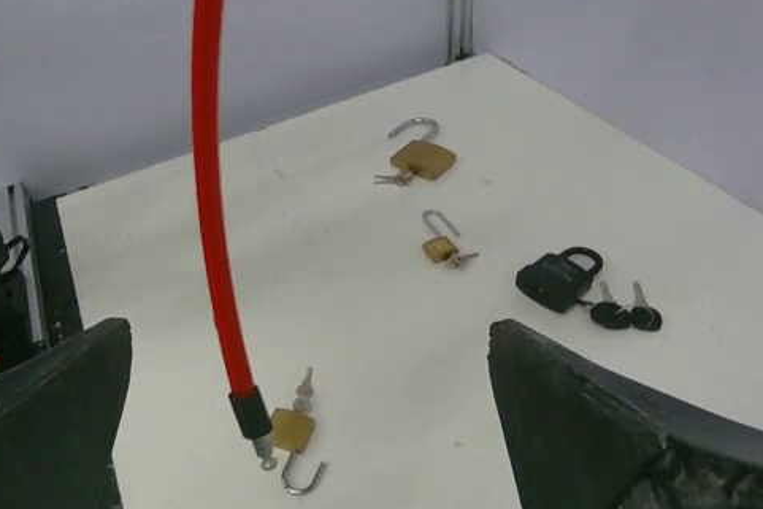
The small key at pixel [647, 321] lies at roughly 56.3 cm from the camera.
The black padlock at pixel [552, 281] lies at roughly 58.7 cm from the camera.
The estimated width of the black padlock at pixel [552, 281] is 5.0 cm.
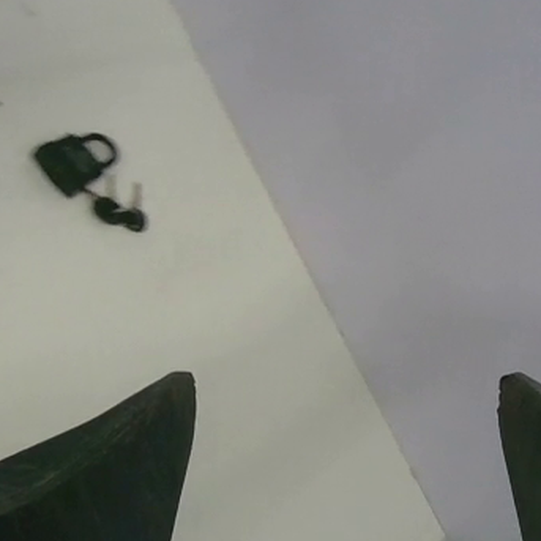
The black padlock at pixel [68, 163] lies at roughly 62.5 cm from the camera.
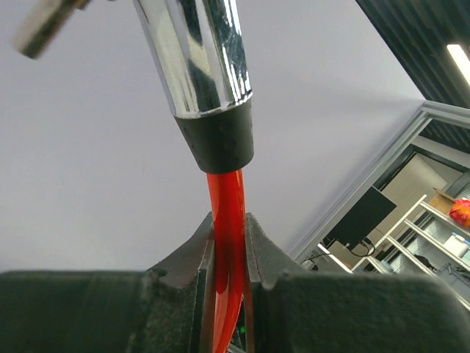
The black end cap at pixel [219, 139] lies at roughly 7.9 cm from the camera.
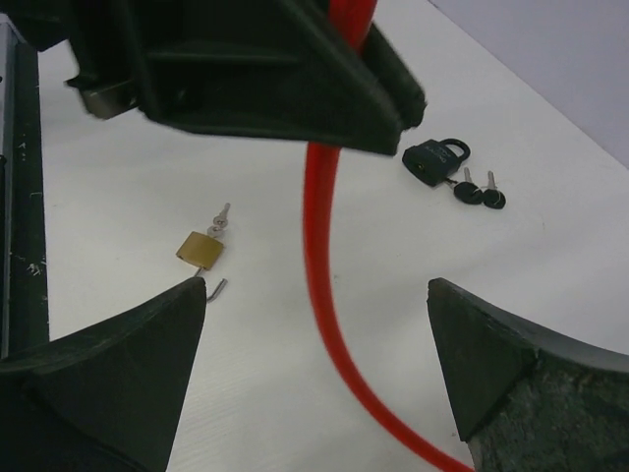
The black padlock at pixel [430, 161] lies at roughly 45.8 cm from the camera.
